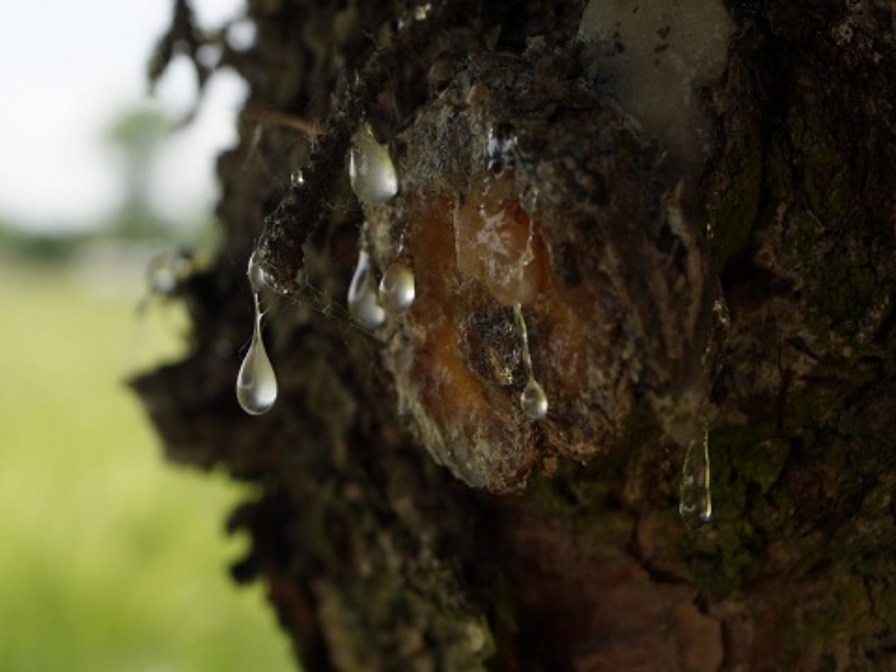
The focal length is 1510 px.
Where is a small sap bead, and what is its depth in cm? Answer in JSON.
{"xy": [256, 376], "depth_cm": 22.5}
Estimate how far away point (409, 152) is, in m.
0.21
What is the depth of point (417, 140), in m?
0.21
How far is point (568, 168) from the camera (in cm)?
18.8
